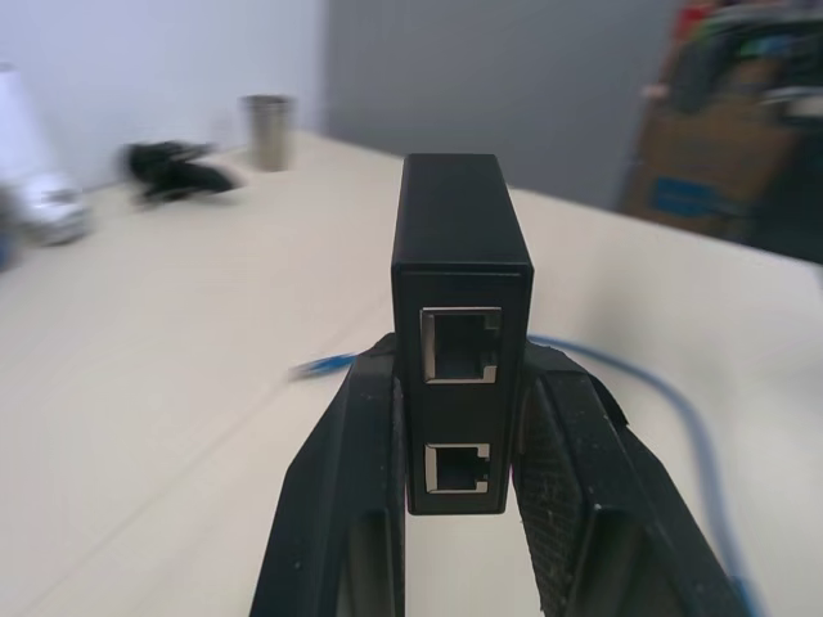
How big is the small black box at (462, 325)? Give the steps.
True span ≈ 7.3 cm
Edge pixels: (462, 154), (462, 513)
Span in the image = 513 − 154 = 359 px
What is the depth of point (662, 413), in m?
0.360
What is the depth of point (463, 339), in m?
0.078
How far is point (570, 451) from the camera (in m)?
0.063
